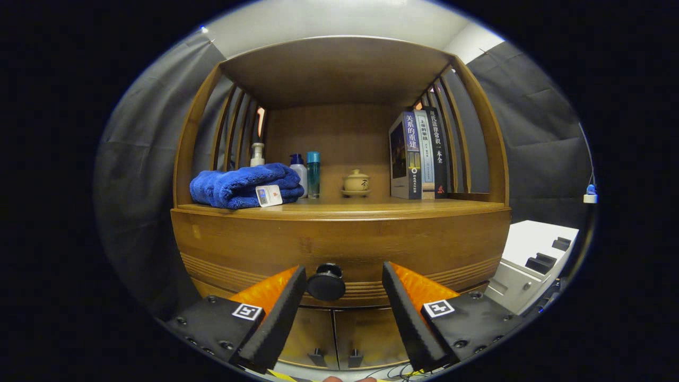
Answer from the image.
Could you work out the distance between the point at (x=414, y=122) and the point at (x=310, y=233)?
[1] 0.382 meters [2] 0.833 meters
[1]
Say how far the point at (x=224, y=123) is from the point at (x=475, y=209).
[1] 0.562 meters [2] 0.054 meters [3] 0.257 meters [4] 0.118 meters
[1]
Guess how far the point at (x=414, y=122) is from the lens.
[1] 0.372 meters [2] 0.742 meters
[1]
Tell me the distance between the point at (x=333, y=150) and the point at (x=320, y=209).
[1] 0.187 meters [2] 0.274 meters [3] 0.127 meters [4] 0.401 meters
[4]
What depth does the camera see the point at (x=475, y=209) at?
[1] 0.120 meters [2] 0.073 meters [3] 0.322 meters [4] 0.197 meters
[4]
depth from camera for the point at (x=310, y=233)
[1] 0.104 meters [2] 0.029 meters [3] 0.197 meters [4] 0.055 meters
[3]
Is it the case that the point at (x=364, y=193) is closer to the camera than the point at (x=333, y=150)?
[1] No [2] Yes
[2]
